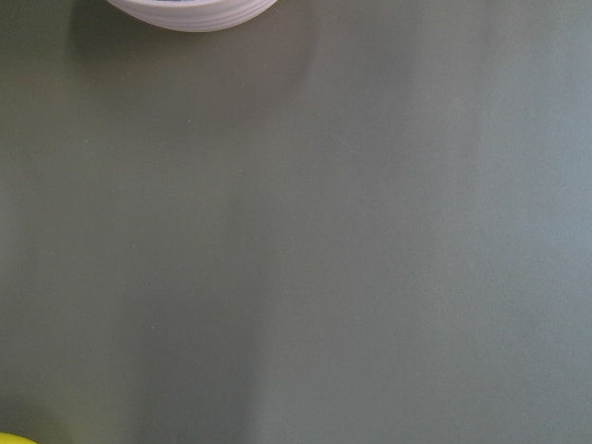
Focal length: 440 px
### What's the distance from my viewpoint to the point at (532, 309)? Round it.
13 inches.

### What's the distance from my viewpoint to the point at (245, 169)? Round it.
14 inches.

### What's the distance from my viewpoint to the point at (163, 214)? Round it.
14 inches.

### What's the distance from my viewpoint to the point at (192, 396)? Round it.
13 inches.

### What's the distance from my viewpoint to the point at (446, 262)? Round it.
13 inches.

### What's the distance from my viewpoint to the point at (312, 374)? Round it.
13 inches.

